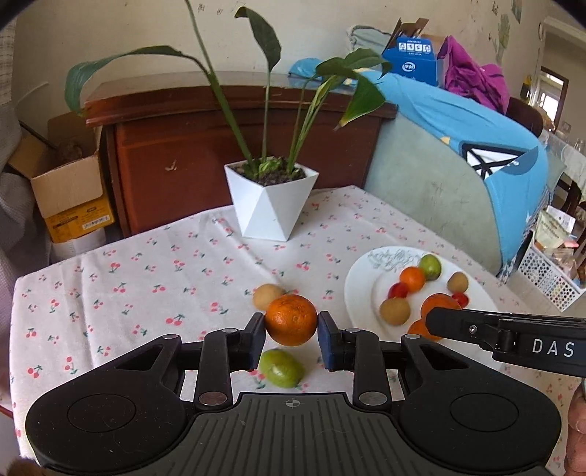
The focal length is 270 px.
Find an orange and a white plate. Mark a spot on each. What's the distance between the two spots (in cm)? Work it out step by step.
Orange: at (289, 318), depth ≈ 13.8 cm
White plate: at (377, 270), depth ≈ 31.2 cm
Gap across the image ≈ 10.1 cm
Depth gap = 31.2 - 13.8 = 17.4 cm
Straight-line distance = √(gap across the image² + depth gap²) = √(10.1² + 17.4²) = 20.1 cm
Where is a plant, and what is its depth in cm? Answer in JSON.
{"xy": [336, 70], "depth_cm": 16.9}
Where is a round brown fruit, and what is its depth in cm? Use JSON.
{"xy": [395, 311], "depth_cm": 24.4}
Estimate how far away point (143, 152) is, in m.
0.265
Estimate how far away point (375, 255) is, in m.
0.326
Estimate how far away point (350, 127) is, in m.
0.426
